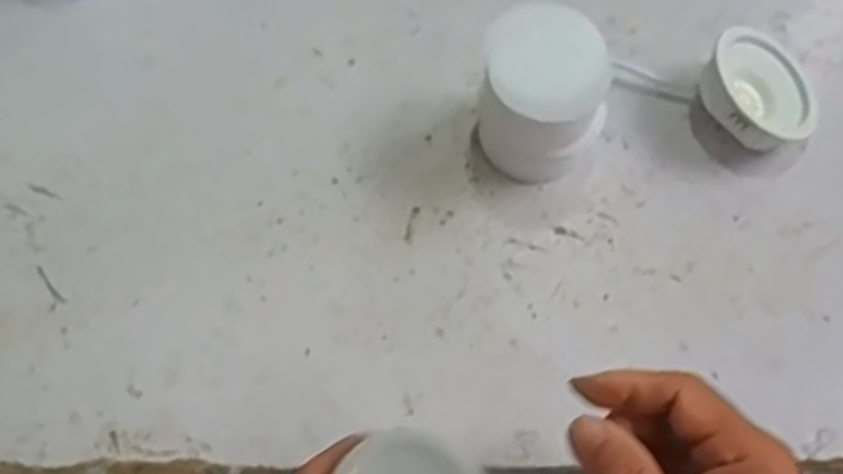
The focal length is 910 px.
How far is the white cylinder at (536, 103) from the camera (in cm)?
47.6
